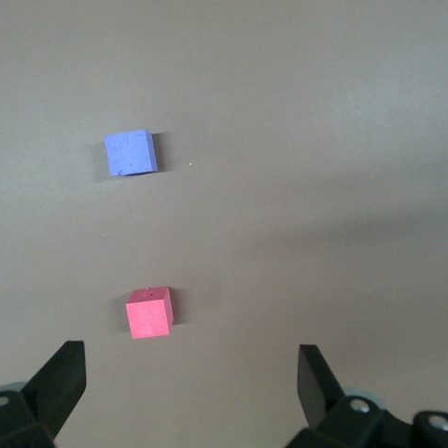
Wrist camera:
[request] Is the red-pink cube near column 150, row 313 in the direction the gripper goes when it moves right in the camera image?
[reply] no
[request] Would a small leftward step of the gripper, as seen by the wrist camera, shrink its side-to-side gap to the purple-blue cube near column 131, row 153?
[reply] yes
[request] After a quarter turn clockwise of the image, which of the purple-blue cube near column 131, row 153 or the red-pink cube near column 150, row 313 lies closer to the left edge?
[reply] the red-pink cube
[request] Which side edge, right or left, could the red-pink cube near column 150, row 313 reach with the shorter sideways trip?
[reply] left
